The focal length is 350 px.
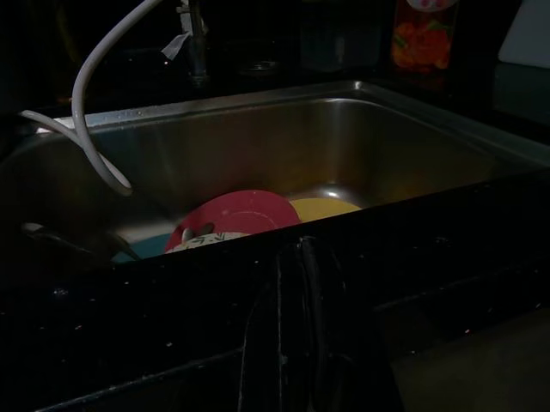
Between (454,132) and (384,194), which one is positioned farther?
(384,194)

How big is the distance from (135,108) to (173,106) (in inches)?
2.17

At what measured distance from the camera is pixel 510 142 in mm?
364

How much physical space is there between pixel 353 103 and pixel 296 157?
0.426ft

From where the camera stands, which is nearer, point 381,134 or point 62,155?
point 62,155

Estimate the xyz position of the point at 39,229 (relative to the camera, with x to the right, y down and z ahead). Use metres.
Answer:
(-0.278, 0.036, 0.409)

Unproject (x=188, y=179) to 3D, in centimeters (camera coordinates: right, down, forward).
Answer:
(-14.3, -3.2, 57.5)

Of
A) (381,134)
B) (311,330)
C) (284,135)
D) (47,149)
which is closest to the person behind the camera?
(311,330)

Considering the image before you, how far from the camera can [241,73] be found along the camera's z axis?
1.947ft

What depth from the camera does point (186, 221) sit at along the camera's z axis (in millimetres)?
582

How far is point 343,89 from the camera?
59.2 cm

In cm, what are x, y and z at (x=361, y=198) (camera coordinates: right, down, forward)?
(14.7, -0.1, 59.8)

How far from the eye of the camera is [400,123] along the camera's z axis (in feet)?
1.61

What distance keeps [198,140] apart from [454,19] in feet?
1.39

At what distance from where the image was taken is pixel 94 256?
493 millimetres

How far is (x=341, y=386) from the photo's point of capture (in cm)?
6.2

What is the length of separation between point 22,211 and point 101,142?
0.479 feet

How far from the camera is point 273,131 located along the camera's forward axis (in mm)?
579

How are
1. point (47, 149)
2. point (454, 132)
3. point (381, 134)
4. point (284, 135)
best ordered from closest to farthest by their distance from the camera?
point (454, 132) → point (47, 149) → point (381, 134) → point (284, 135)

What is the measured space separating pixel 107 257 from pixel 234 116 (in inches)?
11.35

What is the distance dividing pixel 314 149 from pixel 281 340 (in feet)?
1.82

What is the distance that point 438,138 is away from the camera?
1.418 ft

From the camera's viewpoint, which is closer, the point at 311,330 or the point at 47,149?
the point at 311,330
